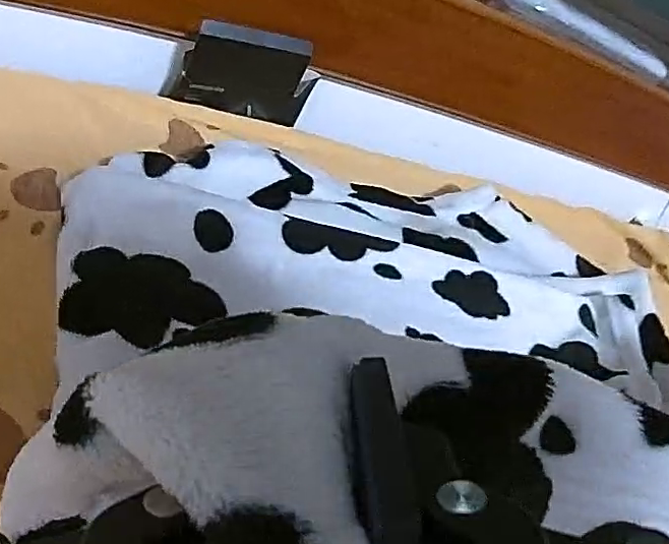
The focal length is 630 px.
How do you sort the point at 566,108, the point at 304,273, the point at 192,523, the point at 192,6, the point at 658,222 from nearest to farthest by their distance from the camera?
the point at 192,523 < the point at 304,273 < the point at 192,6 < the point at 566,108 < the point at 658,222

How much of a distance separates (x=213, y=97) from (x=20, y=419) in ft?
1.089

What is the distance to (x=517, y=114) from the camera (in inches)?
23.33

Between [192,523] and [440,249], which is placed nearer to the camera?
[192,523]

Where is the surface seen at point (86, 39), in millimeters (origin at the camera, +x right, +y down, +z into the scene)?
(-209, -193, 469)

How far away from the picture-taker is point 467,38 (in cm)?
52.3

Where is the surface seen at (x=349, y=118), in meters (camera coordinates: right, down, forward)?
(0.014, -0.143, 0.570)

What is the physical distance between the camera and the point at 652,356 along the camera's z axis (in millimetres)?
449

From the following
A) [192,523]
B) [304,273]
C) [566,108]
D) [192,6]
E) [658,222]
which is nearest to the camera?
[192,523]

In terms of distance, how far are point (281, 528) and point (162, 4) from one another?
1.562 ft

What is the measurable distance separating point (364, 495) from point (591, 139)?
0.636 meters

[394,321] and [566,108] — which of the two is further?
[566,108]

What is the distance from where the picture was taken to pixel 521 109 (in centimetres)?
58.9

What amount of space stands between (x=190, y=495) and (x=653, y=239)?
28.34 inches

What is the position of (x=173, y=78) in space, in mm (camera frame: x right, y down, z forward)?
(-140, -167, 511)

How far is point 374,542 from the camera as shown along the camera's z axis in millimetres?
76

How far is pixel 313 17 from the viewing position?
1.606 feet

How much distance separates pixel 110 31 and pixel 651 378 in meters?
0.516

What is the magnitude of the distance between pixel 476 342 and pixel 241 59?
28.7 centimetres

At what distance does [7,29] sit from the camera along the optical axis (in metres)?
0.448

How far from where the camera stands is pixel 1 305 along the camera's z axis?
298 millimetres

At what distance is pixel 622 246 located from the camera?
643 millimetres
